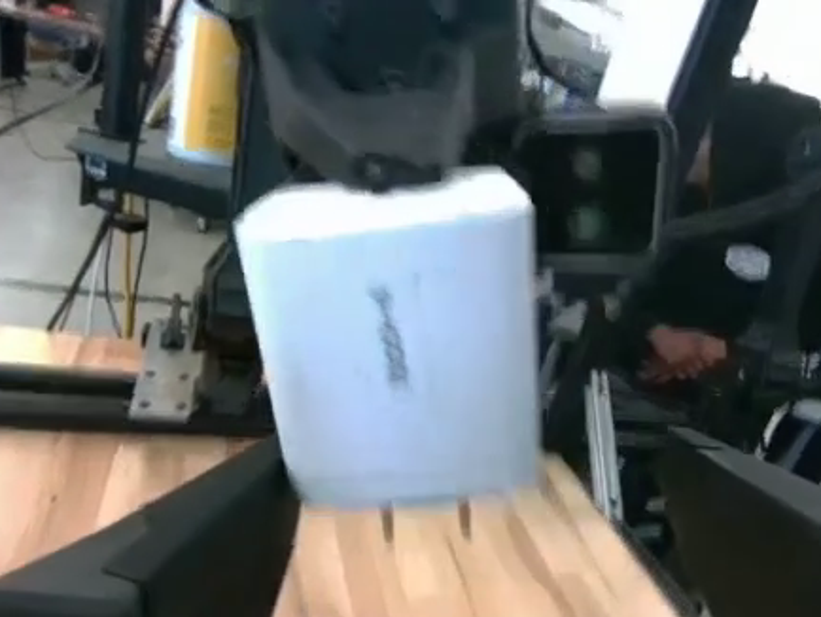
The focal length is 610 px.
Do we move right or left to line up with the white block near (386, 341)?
left
